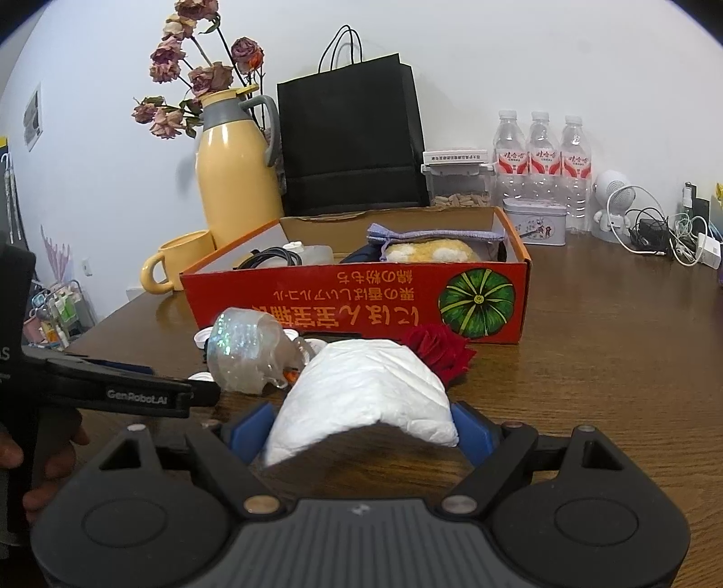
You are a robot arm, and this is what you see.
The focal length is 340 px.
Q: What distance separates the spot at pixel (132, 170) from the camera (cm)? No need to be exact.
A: Depth: 84 centimeters.
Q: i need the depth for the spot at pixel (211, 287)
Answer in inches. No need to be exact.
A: About 12 inches.
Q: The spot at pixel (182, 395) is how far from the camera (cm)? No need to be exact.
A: I'd estimate 15 centimeters.
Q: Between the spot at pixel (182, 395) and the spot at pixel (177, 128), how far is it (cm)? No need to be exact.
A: Looks like 61 centimeters.
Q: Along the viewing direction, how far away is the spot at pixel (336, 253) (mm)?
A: It's 493 millimeters away.
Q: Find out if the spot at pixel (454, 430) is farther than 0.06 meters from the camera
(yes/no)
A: yes
